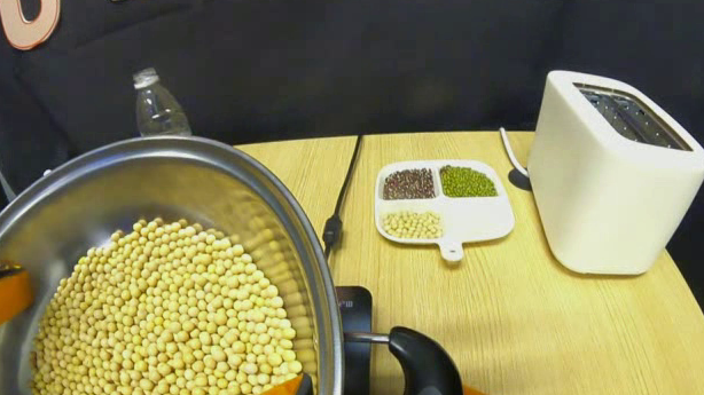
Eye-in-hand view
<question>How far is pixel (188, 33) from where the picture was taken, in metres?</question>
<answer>about 0.557 m</answer>
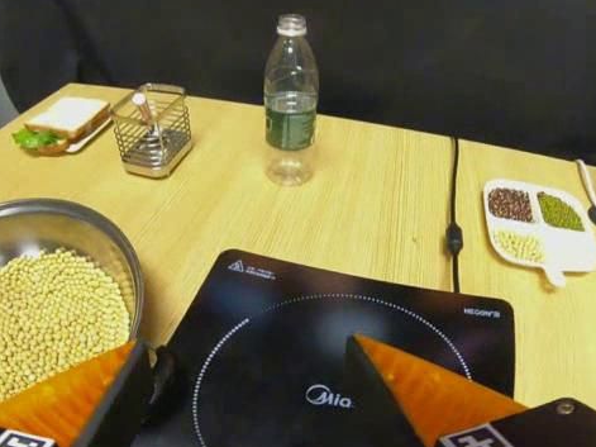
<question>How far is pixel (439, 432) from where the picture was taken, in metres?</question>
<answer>about 0.086 m</answer>
